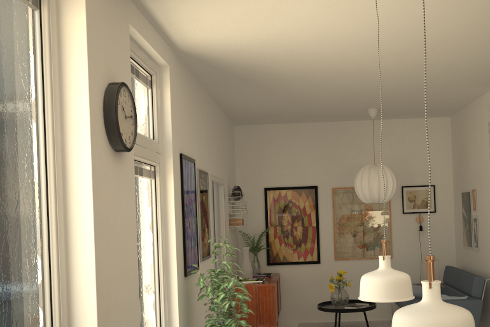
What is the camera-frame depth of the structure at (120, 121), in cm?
303.1
